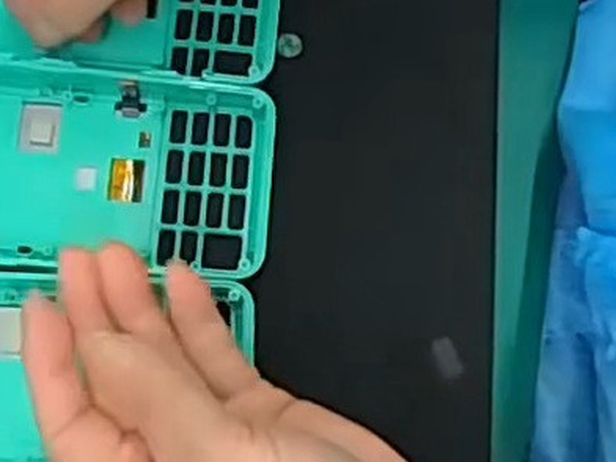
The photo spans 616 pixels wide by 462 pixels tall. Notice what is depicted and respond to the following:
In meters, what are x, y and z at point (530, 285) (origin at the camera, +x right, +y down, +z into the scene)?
(0.094, 0.023, 0.414)

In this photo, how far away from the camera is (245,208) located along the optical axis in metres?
0.364

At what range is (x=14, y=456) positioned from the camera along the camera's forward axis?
338 mm

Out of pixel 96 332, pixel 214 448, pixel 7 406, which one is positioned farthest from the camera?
pixel 7 406

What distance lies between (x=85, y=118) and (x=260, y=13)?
80 millimetres

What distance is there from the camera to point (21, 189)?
361mm

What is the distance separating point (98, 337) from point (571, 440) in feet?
0.615

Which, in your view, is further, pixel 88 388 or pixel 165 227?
pixel 165 227

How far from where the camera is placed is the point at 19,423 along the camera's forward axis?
13.48 inches

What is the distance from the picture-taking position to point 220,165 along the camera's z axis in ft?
1.215

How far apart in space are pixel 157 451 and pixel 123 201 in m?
0.121

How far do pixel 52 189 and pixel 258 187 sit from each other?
78 mm

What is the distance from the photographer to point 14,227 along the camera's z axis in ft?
1.169

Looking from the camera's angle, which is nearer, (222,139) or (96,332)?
(96,332)

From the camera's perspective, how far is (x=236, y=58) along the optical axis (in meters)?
0.379

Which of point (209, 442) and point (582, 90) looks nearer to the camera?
point (209, 442)

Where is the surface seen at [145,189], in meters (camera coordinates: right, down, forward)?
(-0.062, -0.016, 0.365)

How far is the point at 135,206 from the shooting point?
36.2cm

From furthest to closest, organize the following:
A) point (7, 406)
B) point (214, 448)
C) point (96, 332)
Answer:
point (7, 406) → point (96, 332) → point (214, 448)

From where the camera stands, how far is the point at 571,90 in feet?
1.205

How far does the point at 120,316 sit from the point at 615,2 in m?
0.244

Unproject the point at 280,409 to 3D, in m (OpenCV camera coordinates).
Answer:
(-0.009, 0.056, 0.302)

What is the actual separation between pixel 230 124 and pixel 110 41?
0.186 ft
